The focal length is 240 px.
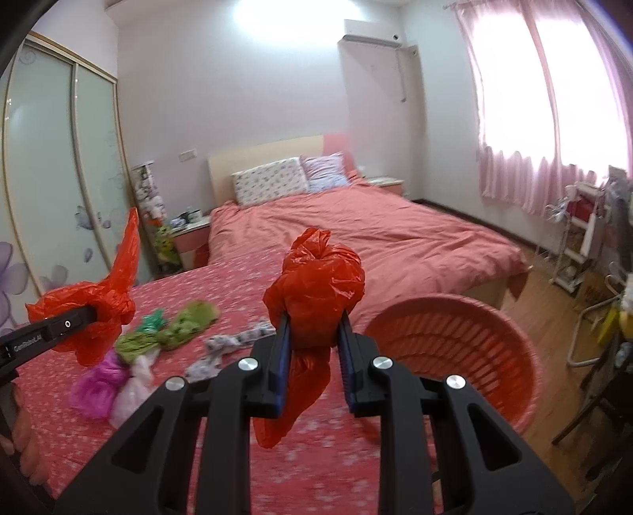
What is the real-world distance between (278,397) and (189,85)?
9.155 feet

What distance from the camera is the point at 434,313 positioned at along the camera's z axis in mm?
375

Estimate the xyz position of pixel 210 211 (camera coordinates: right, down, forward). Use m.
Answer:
(-1.089, -0.492, 2.331)

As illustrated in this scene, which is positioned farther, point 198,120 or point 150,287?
point 198,120

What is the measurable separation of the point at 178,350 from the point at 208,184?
2321 millimetres

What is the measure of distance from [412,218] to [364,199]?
22.91 inches

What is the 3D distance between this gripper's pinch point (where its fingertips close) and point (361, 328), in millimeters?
204

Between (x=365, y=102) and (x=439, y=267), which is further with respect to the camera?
(x=365, y=102)

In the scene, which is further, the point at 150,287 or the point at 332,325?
the point at 150,287

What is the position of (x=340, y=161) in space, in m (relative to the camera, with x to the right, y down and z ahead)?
(0.269, -1.036, 2.443)

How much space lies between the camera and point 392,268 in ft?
2.90

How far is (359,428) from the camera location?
0.20m

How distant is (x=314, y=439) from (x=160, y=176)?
8.700 ft

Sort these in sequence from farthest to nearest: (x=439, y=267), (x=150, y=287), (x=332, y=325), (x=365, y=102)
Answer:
(x=365, y=102) → (x=439, y=267) → (x=150, y=287) → (x=332, y=325)

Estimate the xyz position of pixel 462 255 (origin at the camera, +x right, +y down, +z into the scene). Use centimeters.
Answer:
(61.9, -1.5, 89.5)

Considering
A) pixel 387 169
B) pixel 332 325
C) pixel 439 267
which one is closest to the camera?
pixel 332 325

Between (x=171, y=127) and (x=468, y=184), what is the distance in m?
3.31

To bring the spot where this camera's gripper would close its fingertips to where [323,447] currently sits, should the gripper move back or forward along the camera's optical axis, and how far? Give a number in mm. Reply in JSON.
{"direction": "forward", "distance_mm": 53}

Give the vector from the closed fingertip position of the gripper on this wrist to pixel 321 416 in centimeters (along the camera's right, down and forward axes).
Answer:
(0.5, 12.6, 8.5)

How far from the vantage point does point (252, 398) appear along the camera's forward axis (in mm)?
66

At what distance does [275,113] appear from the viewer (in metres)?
2.19

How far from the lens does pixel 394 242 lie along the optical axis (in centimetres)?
113.7

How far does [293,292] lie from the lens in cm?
11.1

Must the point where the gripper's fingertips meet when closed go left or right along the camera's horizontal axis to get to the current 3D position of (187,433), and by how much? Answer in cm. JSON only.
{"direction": "left", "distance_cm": 3.9}

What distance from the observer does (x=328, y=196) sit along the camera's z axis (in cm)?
207.3

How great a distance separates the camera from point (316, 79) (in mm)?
2149

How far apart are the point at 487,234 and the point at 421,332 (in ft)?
3.25
